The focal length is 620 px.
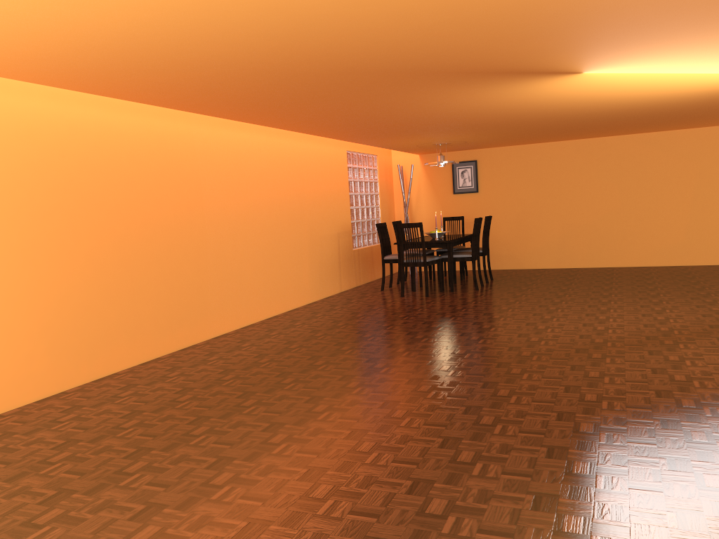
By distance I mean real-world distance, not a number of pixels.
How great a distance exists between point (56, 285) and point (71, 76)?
1310mm

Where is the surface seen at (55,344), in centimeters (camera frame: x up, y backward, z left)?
(-45, -372, 182)

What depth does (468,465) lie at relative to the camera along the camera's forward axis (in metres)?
2.33

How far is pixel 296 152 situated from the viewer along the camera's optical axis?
654 cm

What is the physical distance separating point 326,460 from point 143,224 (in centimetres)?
264

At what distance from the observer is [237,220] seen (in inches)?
217

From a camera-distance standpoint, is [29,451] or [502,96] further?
[502,96]

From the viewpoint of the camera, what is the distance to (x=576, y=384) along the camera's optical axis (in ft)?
10.7

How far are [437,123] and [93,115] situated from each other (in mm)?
2993

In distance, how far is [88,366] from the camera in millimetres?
3939

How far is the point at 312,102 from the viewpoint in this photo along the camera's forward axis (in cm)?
417

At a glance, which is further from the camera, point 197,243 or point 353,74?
point 197,243

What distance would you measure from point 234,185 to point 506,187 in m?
4.52

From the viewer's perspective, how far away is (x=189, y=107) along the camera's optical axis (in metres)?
4.06

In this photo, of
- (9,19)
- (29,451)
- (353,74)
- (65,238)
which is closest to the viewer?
(9,19)

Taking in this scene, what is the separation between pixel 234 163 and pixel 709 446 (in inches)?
168

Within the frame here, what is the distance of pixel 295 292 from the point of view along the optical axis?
6.45 m

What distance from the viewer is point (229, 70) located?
3.12 m

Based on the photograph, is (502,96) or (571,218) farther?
(571,218)

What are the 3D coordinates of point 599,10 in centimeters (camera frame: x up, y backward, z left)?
(104, -251, -97)

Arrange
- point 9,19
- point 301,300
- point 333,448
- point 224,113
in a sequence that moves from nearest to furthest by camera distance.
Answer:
point 9,19
point 333,448
point 224,113
point 301,300

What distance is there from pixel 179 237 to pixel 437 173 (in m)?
5.07

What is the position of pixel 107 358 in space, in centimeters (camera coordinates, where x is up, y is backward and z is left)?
(-58, -409, 165)
